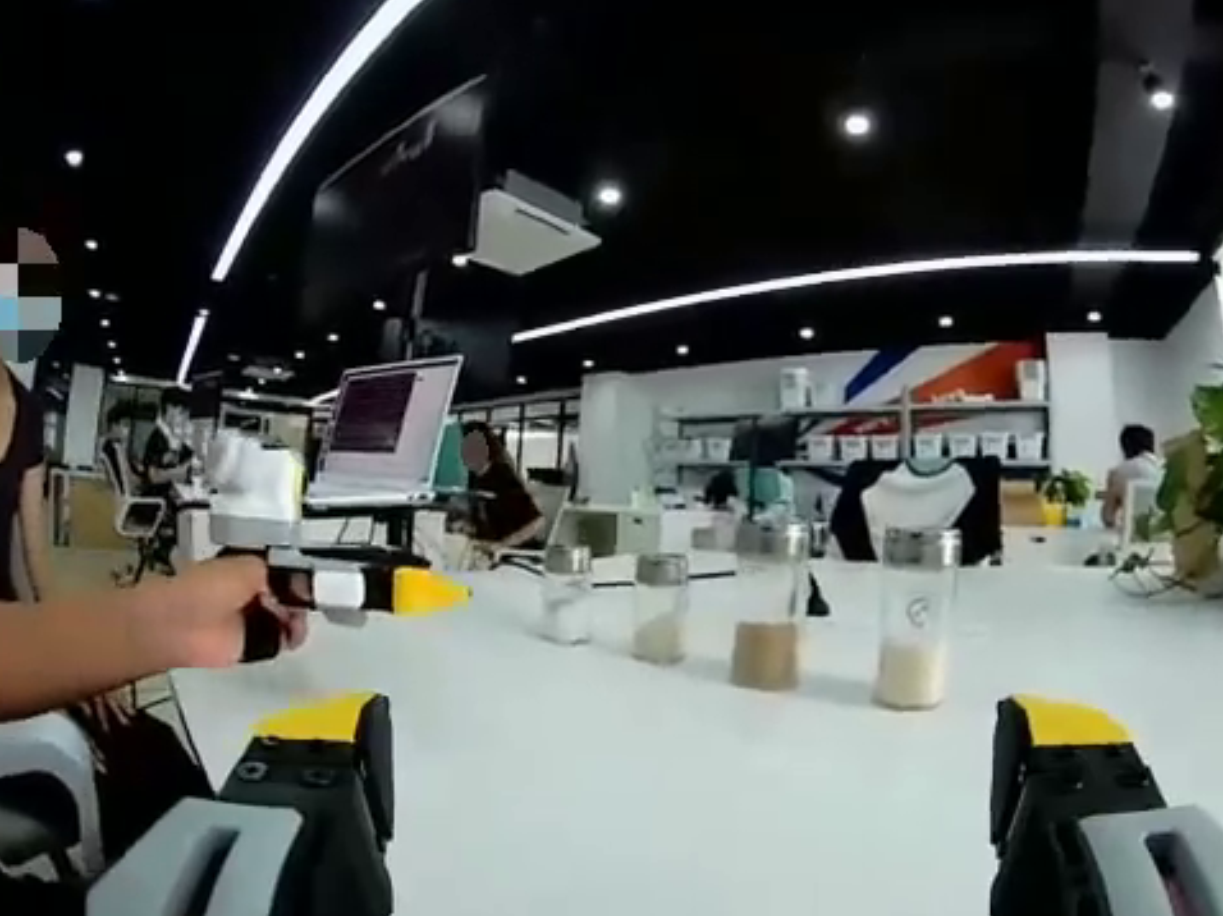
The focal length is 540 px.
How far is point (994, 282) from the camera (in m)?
4.242
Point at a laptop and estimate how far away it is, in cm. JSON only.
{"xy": [382, 438], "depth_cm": 85.5}
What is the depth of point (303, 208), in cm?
294.8
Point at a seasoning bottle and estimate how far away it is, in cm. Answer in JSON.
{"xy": [768, 551], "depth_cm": 37.5}
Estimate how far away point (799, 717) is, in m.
0.315
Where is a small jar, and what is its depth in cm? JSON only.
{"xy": [917, 559], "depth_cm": 32.2}
